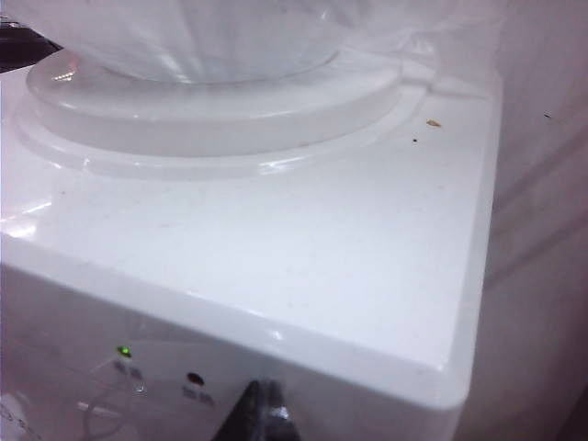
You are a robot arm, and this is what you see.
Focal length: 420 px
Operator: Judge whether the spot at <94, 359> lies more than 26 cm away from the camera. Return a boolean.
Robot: false
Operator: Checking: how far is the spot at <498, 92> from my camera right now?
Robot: 25.2 cm
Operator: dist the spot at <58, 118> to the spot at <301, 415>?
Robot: 15.2 cm
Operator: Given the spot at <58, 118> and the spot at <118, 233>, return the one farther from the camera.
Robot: the spot at <58, 118>
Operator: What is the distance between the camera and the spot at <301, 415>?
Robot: 10.4 cm
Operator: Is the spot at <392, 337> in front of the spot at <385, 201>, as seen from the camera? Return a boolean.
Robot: true
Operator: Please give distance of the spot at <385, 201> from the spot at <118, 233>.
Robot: 8.6 cm
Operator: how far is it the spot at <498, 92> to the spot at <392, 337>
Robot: 21.2 cm
